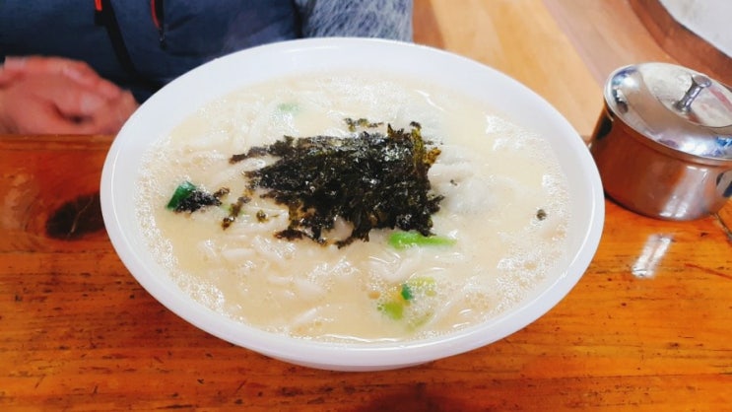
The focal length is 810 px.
(1) Pick the farther one: the point at <702, 166> or the green vegetable piece @ <418, 240>.
Solution: the point at <702, 166>
(2) Depth of the point at <536, 224> from the viewer? Roughly is fine. Spell it out.
Solution: thirty-six centimetres
(3) Judge whether the point at <498, 178> lies more than 20 centimetres away from the camera.
Solution: yes
(4) How far away does the point at <35, 215> sit from the point where this was shot? Roughly is fine. Spell it out.
Solution: forty centimetres
(5) Say how far the green vegetable piece @ <418, 240> is from the point at <35, 215>. Roughly is fine. Spell it out.
Solution: nineteen centimetres
(6) If I drew a straight line from the point at <702, 166> to the point at <536, 224>, how long would it be? Roughly is fine. Spell it out.
Solution: twelve centimetres
